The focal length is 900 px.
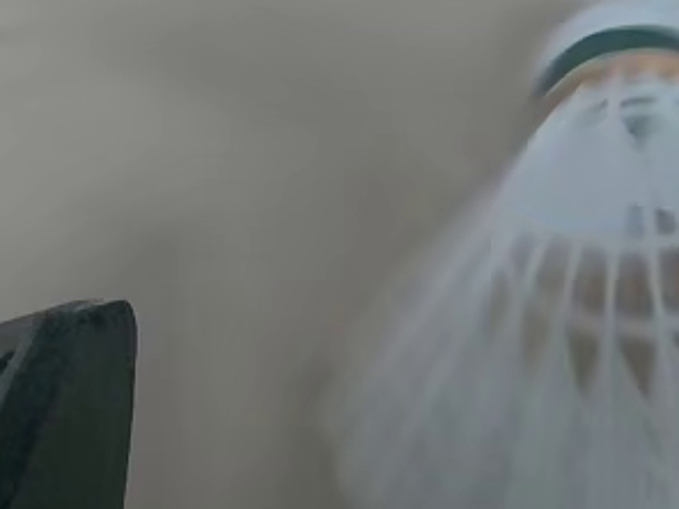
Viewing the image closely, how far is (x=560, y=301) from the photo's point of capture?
0.398 ft

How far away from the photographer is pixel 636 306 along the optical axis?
0.12 metres

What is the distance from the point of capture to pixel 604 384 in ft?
0.38

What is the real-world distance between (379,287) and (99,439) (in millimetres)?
51

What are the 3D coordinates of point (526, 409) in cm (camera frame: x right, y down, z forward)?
(2.4, 2.0, 11.4)

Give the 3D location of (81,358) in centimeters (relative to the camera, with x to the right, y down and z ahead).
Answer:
(-2.3, 0.9, 8.0)

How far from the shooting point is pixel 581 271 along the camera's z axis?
0.400 feet

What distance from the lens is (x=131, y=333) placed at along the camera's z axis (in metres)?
0.10

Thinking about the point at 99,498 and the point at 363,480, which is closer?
the point at 99,498

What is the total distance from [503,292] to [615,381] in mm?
19

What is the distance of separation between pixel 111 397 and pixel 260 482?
2.8cm

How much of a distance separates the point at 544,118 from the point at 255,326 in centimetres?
5.2

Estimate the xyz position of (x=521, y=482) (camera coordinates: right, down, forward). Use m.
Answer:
(0.022, 0.028, 0.108)

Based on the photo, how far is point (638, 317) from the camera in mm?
118

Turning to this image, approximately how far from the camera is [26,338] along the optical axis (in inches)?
3.01

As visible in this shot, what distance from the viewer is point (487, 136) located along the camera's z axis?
138 mm

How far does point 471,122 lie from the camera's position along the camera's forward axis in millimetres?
139
